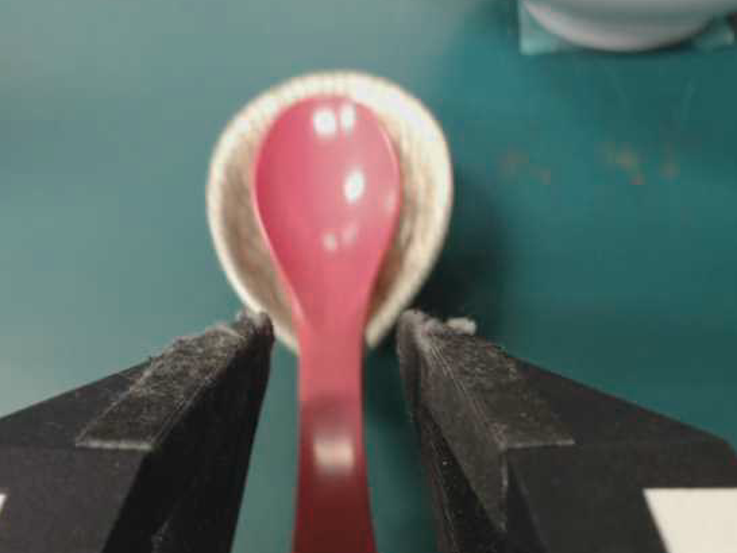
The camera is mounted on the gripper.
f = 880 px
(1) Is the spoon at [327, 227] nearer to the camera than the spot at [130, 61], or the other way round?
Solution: The spoon at [327, 227]
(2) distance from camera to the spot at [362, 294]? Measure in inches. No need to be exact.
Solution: ~8 inches
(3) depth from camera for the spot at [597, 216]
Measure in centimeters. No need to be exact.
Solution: ~25 centimeters
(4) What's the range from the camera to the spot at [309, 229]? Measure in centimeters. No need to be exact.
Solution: ~22 centimeters
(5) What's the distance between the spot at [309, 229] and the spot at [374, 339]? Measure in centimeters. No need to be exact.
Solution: ~3 centimeters
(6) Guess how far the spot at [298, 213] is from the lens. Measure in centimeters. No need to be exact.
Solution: ~22 centimeters
